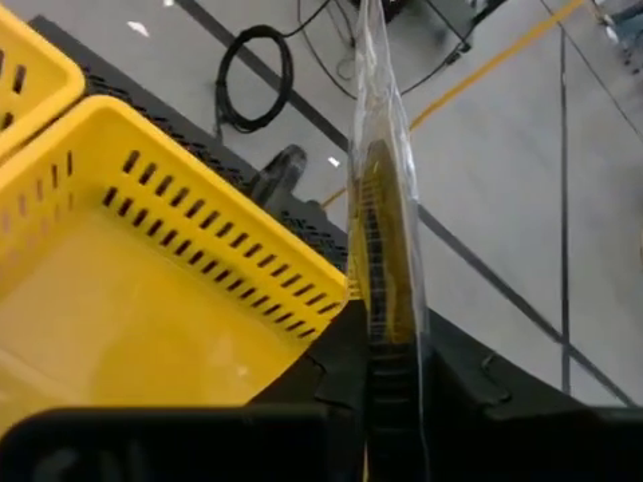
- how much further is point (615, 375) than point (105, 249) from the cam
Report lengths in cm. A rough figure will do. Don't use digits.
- two hundred three centimetres
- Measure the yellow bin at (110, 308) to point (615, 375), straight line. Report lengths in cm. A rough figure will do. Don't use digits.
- two hundred seventy-one centimetres
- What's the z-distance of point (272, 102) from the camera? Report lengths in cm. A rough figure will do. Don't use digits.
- one hundred forty-two centimetres
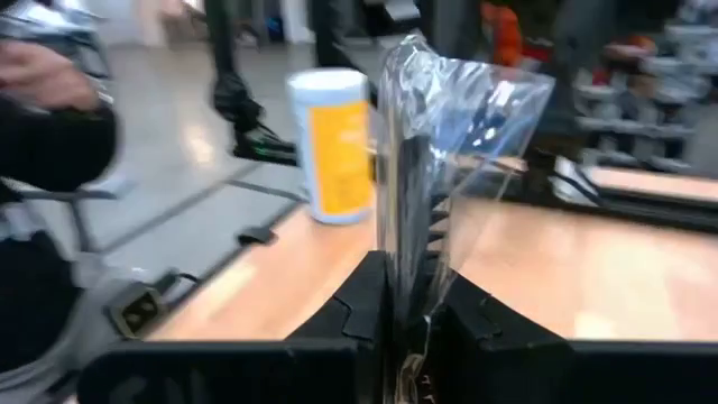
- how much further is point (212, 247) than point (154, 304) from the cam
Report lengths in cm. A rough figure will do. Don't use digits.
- one hundred seventy centimetres
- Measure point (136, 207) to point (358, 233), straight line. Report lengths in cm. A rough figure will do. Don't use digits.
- two hundred fifty-nine centimetres
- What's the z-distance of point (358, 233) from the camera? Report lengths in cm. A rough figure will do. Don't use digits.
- fifty-five centimetres
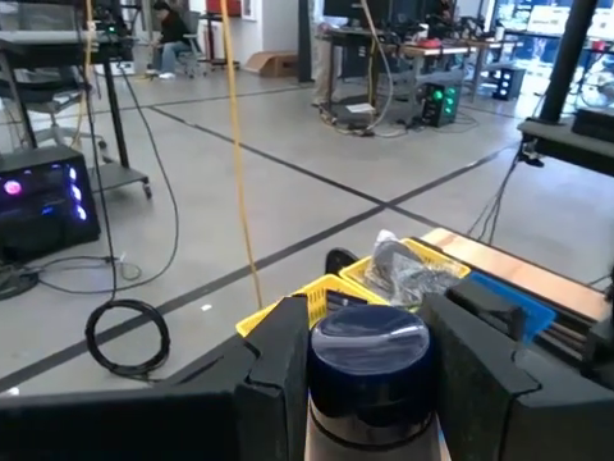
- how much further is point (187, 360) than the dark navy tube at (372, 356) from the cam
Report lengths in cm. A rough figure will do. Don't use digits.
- one hundred forty-six centimetres
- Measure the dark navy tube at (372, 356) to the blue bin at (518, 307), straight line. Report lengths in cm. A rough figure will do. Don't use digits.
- thirteen centimetres
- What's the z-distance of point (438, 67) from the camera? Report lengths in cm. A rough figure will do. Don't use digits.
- four hundred sixty-six centimetres
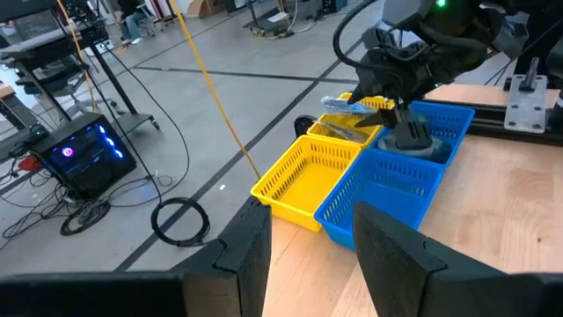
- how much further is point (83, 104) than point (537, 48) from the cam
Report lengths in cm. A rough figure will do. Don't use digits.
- two hundred forty-eight centimetres
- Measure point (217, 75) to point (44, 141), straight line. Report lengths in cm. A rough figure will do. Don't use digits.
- one hundred ninety-four centimetres
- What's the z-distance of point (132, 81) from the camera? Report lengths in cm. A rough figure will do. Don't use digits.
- three hundred eighty-five centimetres
